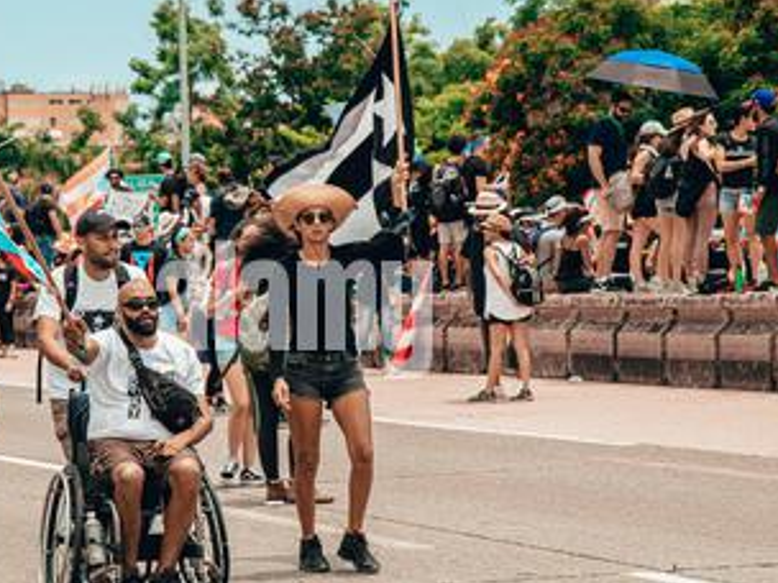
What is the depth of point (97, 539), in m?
10.39
